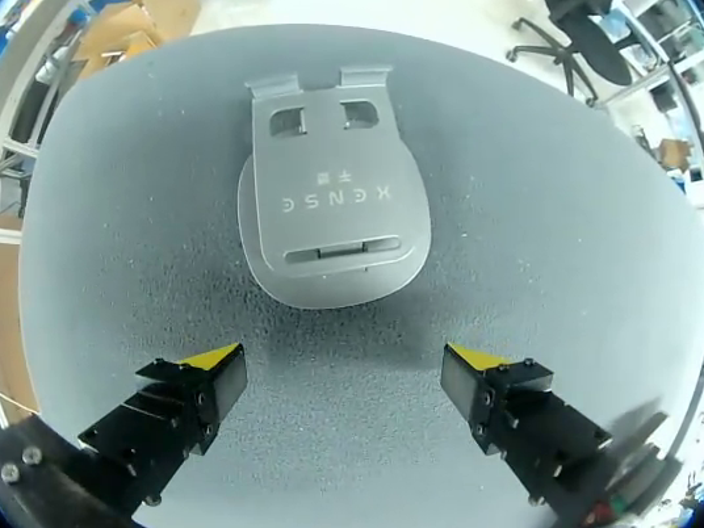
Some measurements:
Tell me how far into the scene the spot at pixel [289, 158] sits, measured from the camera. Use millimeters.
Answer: 98 mm
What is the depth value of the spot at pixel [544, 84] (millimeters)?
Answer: 135 mm
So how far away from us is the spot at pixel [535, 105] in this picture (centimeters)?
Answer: 13.3 cm
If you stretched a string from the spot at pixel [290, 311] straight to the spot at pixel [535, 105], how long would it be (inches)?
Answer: 7.8 in
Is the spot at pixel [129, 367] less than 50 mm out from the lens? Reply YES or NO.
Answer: NO
